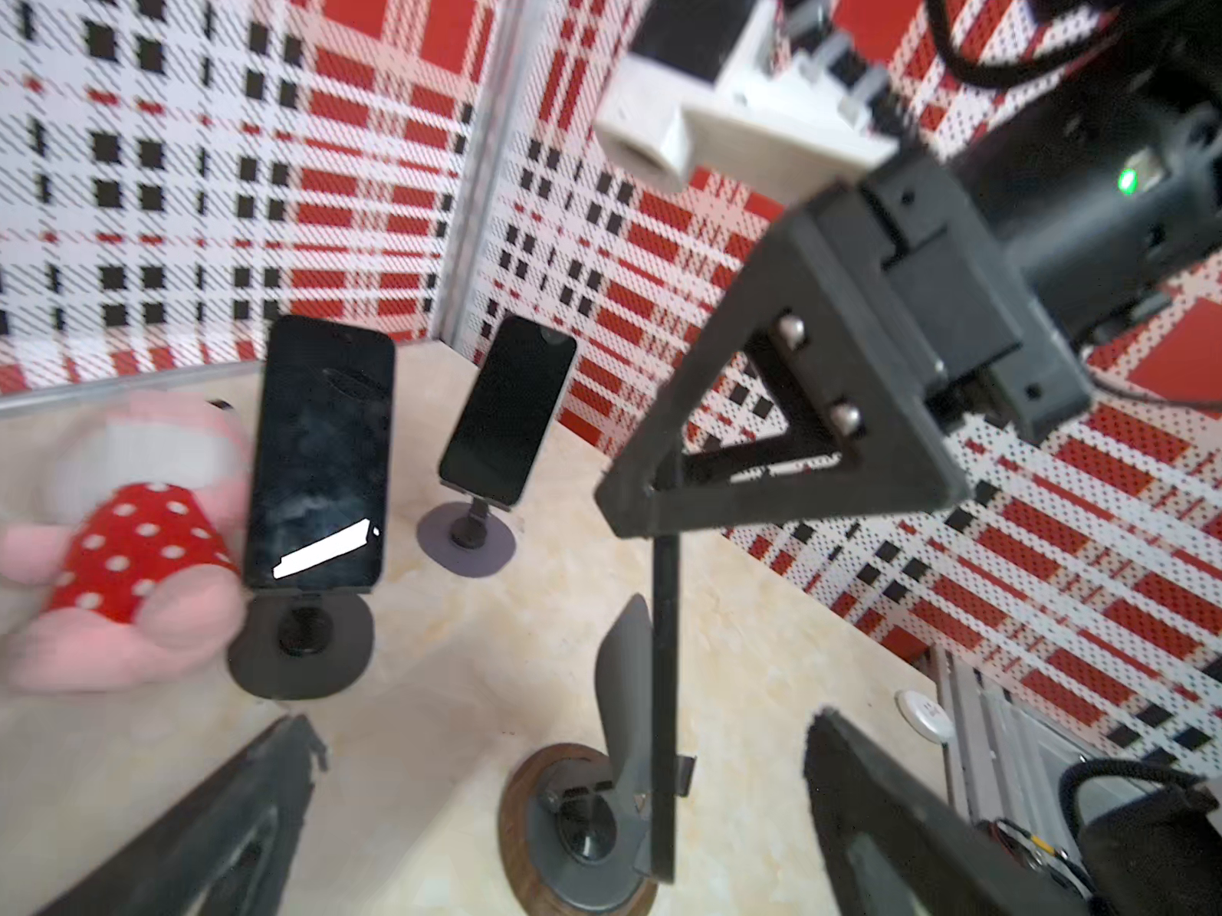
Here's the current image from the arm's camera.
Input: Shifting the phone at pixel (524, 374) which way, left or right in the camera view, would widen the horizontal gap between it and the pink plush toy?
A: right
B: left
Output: A
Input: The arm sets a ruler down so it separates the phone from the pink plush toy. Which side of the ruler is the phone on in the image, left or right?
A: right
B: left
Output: A
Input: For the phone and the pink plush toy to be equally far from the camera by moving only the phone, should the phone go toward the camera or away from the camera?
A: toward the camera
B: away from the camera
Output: A
